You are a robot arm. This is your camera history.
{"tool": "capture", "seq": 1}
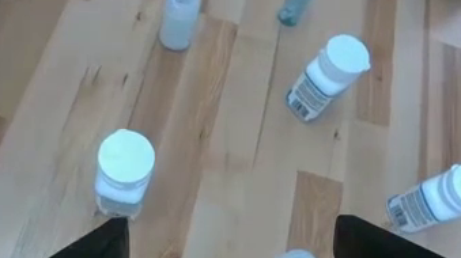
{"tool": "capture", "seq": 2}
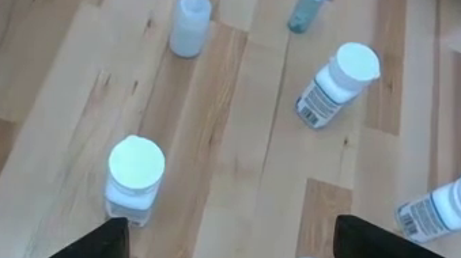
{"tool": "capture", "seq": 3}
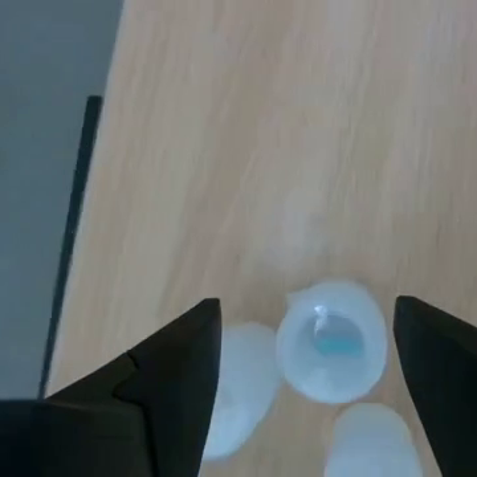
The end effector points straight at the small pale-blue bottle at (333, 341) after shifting 0.009 metres right and 0.013 metres down.
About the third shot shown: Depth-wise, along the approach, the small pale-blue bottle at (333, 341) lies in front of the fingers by 0.009 metres.
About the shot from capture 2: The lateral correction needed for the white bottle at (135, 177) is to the left.
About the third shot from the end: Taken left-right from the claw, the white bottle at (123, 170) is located 0.057 metres left.
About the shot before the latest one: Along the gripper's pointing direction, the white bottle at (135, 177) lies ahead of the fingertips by 0.182 metres.
